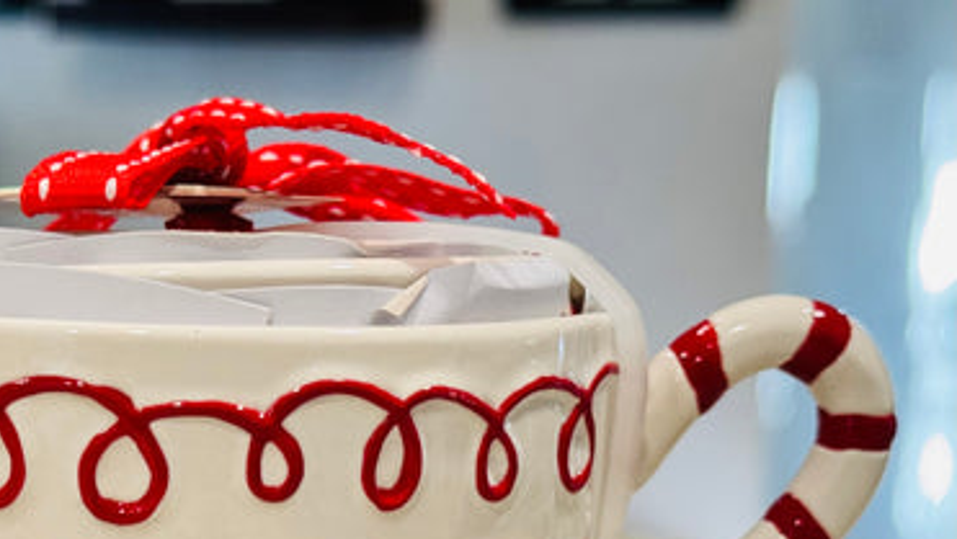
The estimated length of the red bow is 2.4 inches.
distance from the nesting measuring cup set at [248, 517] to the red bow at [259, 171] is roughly 2.2 inches
